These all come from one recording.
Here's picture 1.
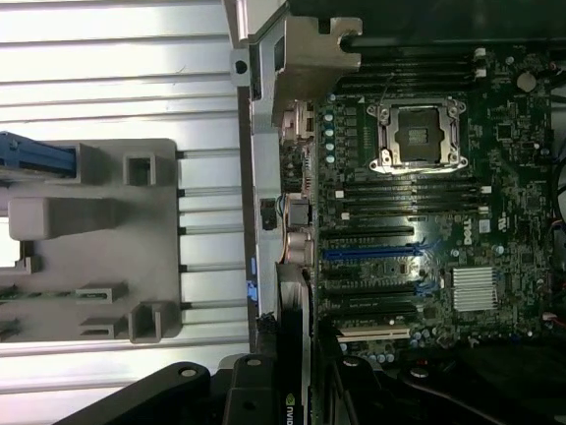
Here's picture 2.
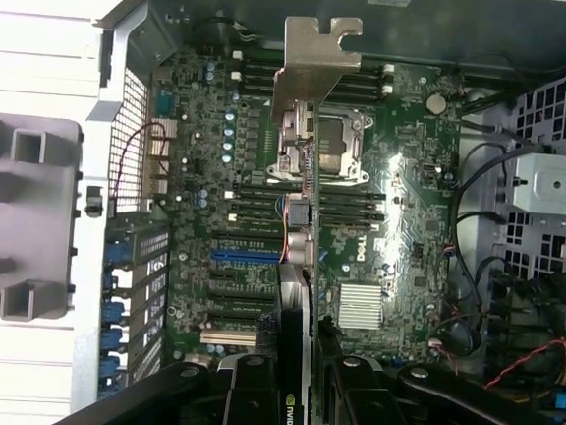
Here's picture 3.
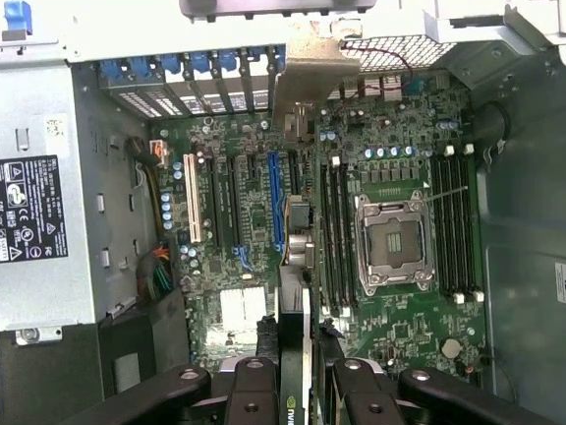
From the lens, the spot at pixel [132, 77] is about 27.4 cm away.
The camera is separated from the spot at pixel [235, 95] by 33.1 cm.
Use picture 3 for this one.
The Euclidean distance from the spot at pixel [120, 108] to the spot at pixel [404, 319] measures 33.4 cm.
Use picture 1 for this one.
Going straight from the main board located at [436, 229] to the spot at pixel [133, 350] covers 34.3 cm.
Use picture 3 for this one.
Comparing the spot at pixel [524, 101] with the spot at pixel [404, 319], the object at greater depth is the spot at pixel [404, 319].
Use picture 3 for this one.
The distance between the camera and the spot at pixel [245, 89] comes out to 31.5 cm.
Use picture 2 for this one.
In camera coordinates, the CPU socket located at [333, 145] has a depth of 38.7 cm.
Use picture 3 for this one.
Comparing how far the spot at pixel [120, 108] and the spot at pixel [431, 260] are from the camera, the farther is the spot at pixel [431, 260].
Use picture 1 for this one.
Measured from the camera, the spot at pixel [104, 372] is 40.7 cm away.
